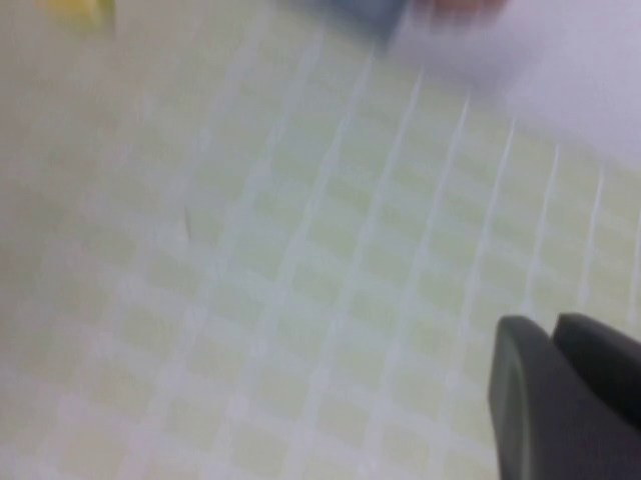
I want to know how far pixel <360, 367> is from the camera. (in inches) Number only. 20.7
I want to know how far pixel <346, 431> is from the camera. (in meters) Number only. 0.494
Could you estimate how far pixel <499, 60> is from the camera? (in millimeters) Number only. 627
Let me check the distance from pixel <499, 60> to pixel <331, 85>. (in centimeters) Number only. 17.5
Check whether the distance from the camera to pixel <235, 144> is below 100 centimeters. Yes
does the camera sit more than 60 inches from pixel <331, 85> No
